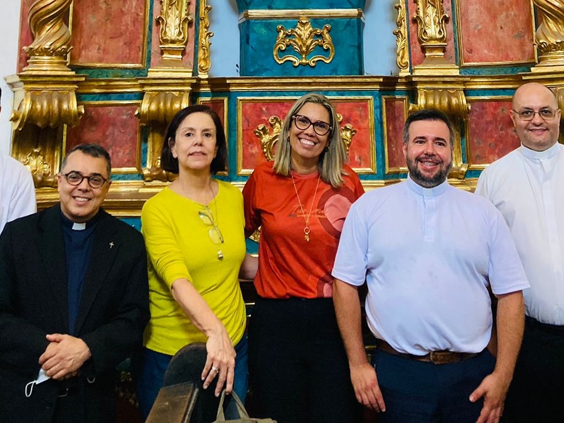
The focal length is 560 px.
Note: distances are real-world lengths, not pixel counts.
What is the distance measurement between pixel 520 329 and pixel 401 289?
14.8 inches

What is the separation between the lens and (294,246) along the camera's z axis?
180 centimetres

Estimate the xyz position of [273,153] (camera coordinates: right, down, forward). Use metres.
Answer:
(-0.05, -0.32, 3.09)

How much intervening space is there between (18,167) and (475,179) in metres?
2.29

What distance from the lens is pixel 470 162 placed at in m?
3.11

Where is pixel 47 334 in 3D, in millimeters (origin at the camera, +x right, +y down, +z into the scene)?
(-680, 357, 1614)

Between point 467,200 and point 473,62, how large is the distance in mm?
1729

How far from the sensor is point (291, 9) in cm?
327

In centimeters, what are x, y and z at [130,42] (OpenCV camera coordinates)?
(-87, -97, 320)

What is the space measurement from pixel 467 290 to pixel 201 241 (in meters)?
0.81

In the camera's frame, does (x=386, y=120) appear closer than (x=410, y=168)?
No

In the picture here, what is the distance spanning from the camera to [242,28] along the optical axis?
10.9 ft

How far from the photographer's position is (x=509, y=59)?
3.19m

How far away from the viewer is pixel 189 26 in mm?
3166

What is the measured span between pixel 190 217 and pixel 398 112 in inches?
70.8

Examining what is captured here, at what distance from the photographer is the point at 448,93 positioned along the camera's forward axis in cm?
304

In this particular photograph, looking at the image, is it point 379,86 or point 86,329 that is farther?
point 379,86

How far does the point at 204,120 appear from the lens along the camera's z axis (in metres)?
1.85

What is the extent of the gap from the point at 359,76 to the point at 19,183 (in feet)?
6.10

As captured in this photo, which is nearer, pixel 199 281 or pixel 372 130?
pixel 199 281

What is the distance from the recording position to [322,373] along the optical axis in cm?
171
